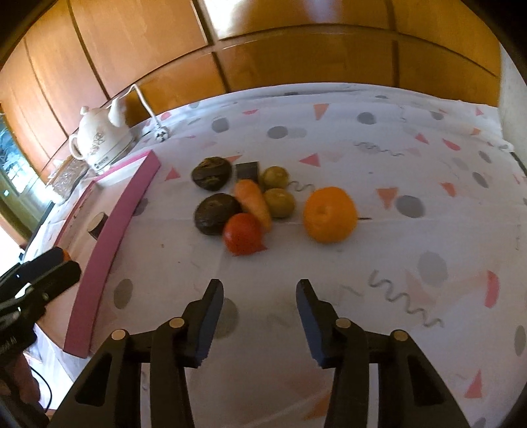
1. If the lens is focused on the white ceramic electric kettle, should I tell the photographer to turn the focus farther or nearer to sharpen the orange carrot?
Nearer
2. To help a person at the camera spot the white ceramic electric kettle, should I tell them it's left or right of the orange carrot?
Left
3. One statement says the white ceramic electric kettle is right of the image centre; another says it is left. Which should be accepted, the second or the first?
The second
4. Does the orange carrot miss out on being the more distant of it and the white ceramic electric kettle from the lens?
Yes
